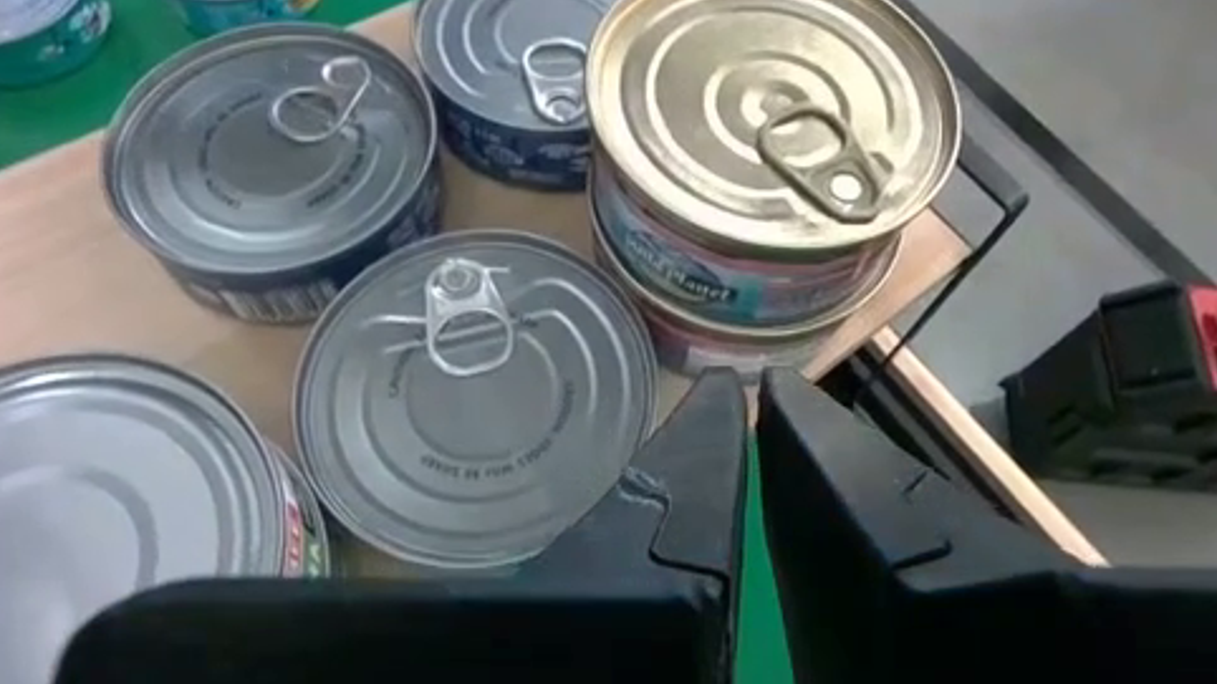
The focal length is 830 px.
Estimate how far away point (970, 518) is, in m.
0.067
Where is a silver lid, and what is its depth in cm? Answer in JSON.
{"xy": [475, 397], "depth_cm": 19.6}
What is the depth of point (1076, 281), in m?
1.462
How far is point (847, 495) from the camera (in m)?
0.071
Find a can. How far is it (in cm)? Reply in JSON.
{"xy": [516, 1], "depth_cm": 26.2}
